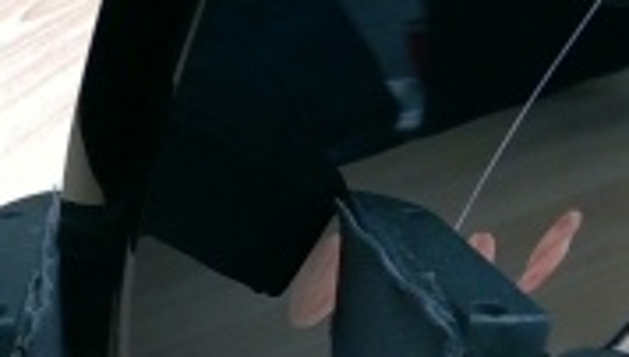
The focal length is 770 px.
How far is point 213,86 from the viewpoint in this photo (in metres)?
0.091

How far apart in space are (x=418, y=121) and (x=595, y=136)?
0.056 meters

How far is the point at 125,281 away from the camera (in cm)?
9.4

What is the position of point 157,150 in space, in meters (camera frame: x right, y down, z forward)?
(-0.019, -0.003, 0.090)

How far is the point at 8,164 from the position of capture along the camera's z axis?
0.259 meters

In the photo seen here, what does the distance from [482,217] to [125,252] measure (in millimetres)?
73

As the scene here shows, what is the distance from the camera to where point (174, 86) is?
0.088 metres

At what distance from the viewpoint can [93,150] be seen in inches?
3.53

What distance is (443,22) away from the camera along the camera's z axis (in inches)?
4.37

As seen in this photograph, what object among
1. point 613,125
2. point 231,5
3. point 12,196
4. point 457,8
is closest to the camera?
point 231,5

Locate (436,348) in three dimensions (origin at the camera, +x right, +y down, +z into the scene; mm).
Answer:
(12, 17, 81)

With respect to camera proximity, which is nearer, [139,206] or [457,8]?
[139,206]

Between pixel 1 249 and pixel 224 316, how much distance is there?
3.3cm

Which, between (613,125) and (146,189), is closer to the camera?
(146,189)

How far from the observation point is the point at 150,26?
0.085 meters

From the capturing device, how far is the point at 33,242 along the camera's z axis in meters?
0.088

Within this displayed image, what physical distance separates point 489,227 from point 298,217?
0.053 meters

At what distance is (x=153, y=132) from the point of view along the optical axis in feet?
0.291

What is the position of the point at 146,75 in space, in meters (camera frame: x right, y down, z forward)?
(-0.019, -0.012, 0.086)

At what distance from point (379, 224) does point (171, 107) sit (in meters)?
0.031

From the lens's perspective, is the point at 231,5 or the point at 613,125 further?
the point at 613,125

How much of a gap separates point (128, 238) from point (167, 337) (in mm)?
17

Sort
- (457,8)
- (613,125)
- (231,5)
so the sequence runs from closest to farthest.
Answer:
1. (231,5)
2. (457,8)
3. (613,125)
